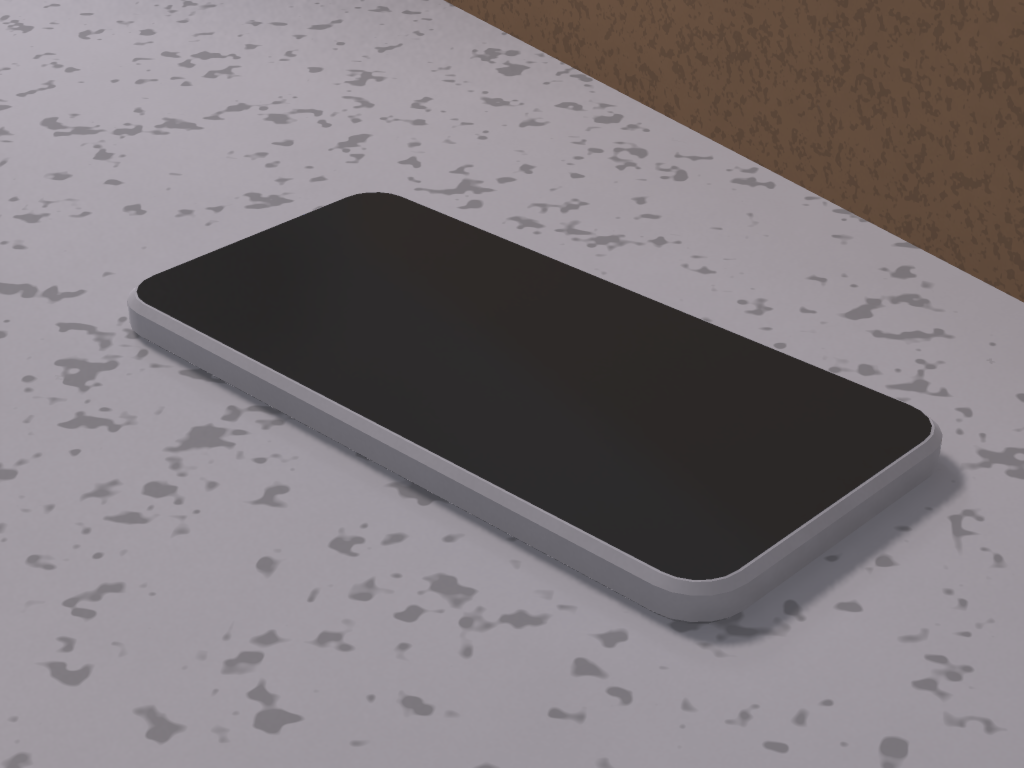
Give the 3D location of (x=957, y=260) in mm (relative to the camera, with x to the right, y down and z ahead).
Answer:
(95, -26, 400)

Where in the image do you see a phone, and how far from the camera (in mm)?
[546, 399], 337 mm

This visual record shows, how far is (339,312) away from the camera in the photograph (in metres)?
0.366

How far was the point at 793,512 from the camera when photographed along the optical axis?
30.6 centimetres

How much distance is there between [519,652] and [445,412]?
0.195ft

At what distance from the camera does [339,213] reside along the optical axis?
0.406 m

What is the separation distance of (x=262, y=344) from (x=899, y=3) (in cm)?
15.2

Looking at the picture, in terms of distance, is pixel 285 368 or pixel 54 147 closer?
pixel 285 368

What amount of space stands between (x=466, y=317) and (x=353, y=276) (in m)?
0.029

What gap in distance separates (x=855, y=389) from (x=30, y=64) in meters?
0.269

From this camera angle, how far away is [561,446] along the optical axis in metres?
0.323

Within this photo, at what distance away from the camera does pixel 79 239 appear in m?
0.414

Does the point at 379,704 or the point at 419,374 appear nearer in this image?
the point at 379,704

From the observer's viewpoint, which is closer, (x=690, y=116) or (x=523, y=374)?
(x=523, y=374)

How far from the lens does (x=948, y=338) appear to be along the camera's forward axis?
374 mm

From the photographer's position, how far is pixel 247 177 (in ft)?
1.452

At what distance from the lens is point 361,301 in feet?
1.214

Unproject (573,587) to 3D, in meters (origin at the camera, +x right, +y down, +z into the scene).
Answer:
(0.010, 0.033, 0.302)
